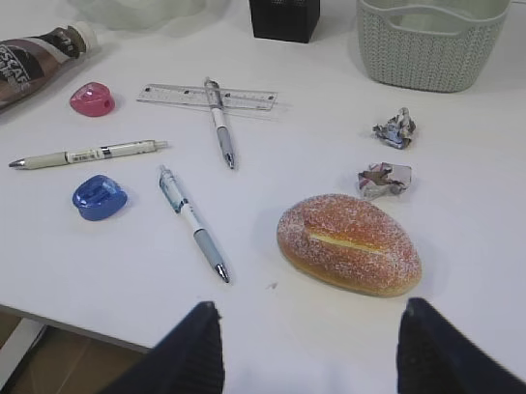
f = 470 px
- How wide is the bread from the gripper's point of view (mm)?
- 66 millimetres
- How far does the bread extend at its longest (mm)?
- 111 millimetres
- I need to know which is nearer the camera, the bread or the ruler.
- the bread
